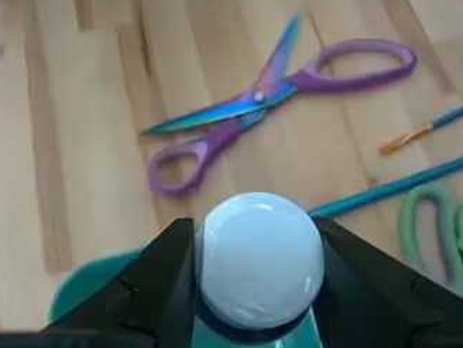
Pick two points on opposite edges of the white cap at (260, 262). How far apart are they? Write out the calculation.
Actual span ≈ 2.6 cm
Edge pixels: (260, 193), (260, 328)
Apparent span = 328 - 193 = 135 px
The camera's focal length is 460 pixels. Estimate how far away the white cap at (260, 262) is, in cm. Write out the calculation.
Depth = focal length * actual span / apparent span = 460 * 2.6 / 135 = 8.9 cm
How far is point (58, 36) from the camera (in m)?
0.363
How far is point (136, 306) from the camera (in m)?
0.065
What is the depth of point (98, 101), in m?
0.339
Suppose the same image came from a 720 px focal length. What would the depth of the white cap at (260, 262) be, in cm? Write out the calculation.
Depth = focal length * actual span / apparent span = 720 * 2.6 / 135 = 13.9 cm
